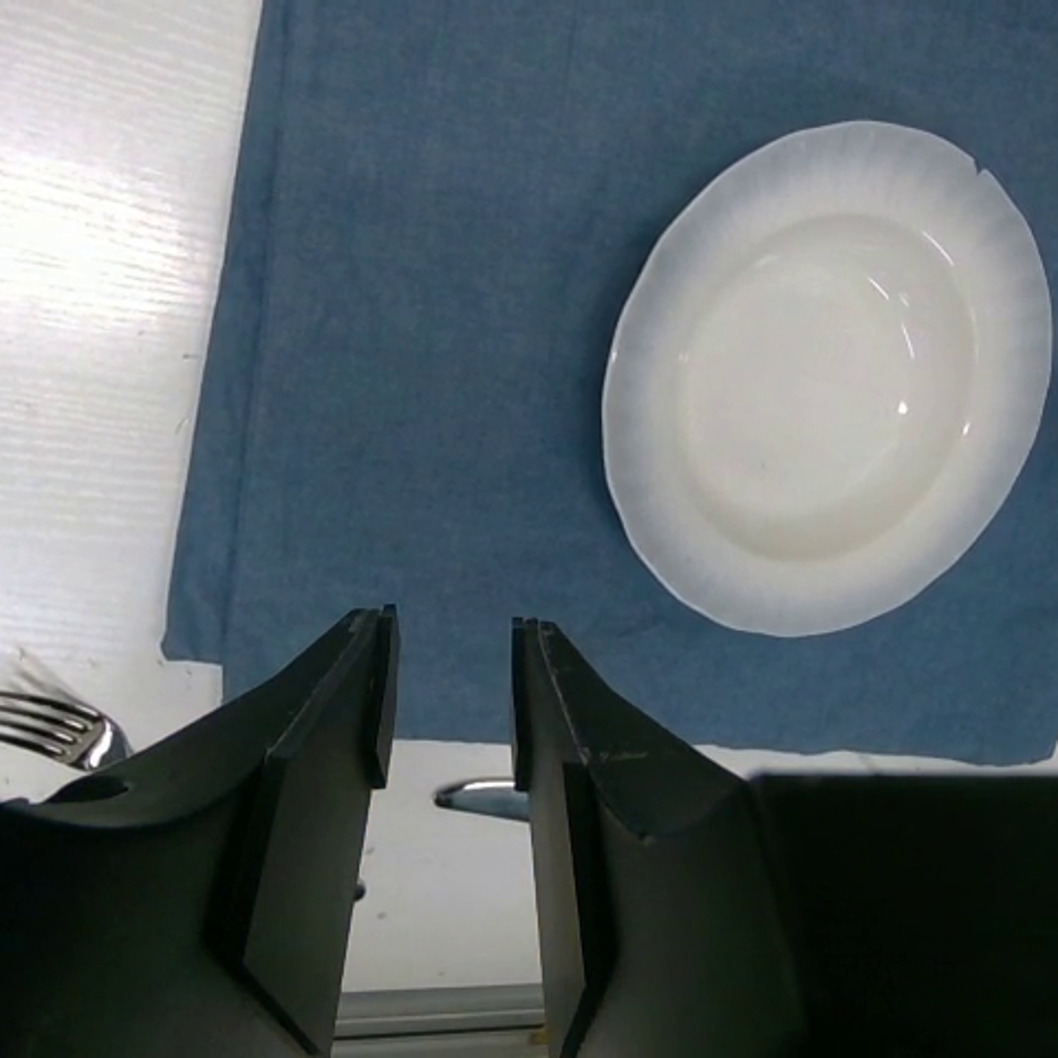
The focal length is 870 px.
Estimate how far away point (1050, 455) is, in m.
0.432
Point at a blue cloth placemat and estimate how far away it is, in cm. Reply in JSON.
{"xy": [466, 175], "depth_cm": 32.3}
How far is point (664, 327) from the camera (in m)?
0.330
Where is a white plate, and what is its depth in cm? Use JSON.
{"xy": [827, 375], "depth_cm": 38.3}
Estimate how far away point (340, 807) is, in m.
0.118
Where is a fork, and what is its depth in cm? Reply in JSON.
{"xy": [65, 728], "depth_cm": 34.9}
